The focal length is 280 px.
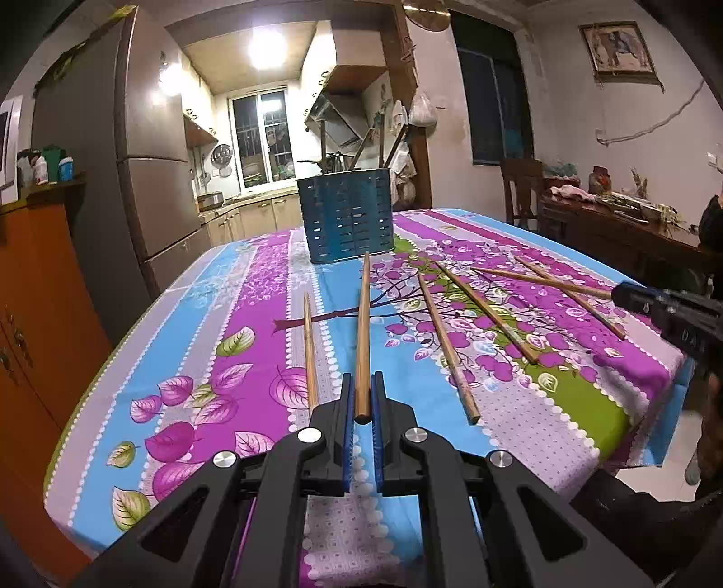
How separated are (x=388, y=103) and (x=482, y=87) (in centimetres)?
73.7

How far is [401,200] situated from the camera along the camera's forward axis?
1671mm

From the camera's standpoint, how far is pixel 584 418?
0.132m

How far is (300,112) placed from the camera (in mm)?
2945

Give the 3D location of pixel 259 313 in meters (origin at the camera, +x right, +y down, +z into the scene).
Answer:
(-0.123, 0.007, 0.323)

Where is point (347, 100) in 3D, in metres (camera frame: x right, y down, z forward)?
(-0.119, -1.840, 1.968)

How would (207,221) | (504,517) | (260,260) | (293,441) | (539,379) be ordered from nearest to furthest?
(504,517)
(293,441)
(539,379)
(260,260)
(207,221)

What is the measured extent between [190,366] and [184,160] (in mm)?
1249

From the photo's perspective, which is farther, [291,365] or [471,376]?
[291,365]

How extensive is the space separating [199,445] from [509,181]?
7.258ft

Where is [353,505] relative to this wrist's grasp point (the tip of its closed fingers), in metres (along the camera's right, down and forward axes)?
(-0.004, 0.067, -0.012)

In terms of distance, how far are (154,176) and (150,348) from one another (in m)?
0.843

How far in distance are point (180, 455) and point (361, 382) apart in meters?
0.144

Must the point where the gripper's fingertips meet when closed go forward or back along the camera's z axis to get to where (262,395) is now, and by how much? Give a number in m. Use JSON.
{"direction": "forward", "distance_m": 0.068}

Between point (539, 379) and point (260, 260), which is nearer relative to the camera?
point (539, 379)

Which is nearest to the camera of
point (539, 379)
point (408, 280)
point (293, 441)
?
point (293, 441)

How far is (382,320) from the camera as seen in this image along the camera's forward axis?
27.7cm

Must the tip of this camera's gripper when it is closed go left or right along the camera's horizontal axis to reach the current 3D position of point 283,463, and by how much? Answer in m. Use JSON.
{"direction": "left", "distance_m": 0.020}

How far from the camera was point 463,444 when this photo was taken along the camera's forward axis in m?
0.143

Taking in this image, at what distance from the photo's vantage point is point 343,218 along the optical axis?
0.423 metres

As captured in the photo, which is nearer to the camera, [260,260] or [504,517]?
[504,517]

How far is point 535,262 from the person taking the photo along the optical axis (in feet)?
1.220

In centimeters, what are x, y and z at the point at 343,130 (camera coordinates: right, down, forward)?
(-16.3, -169.3, 227.2)

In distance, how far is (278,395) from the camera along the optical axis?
7.79 inches

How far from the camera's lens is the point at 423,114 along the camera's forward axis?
51.51 inches

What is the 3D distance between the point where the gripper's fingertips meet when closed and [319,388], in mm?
82

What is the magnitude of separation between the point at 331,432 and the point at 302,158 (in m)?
3.817
